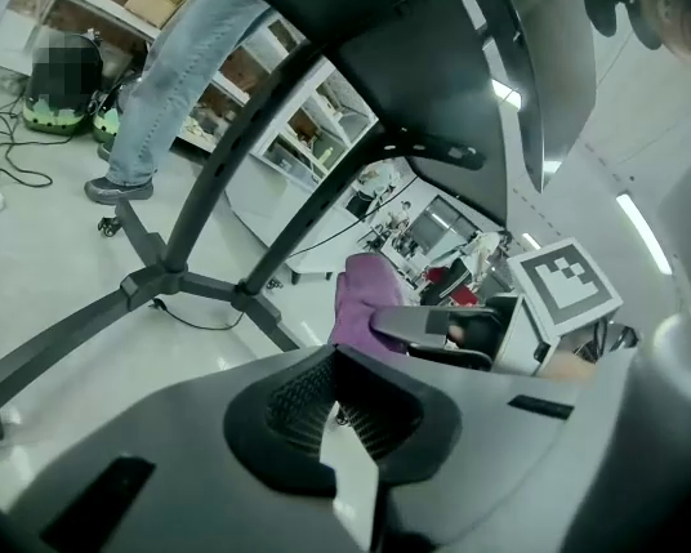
Input: Depth reading at the point at (366, 317)? Use a full sentence.
Output: The point at (366, 317) has a depth from the camera of 18.8 cm.
Input: For the log: distance between the point at (366, 317) and the point at (457, 271)? Use a full sentence.
Output: The actual distance between the point at (366, 317) and the point at (457, 271) is close to 288.2 cm.
Input: How far away does the point at (457, 271) sit from the point where this was shot? Use a full sentence.
Output: Measured from the camera, the point at (457, 271) is 260.5 cm away.
Input: Compare the point at (415, 206) with the point at (183, 199): which one is closer to the camera? Use a full sentence.
Output: Of the point at (183, 199) and the point at (415, 206), the one nearer the lens is the point at (183, 199).
Input: Estimate the camera's range to the point at (277, 81). Use a full sentence.
Output: The point at (277, 81) sits 18.6 cm from the camera.
Input: Estimate how far from the lens the point at (235, 236) is. Use a full sentence.
Output: The point at (235, 236) lies at roughly 82.8 cm from the camera.
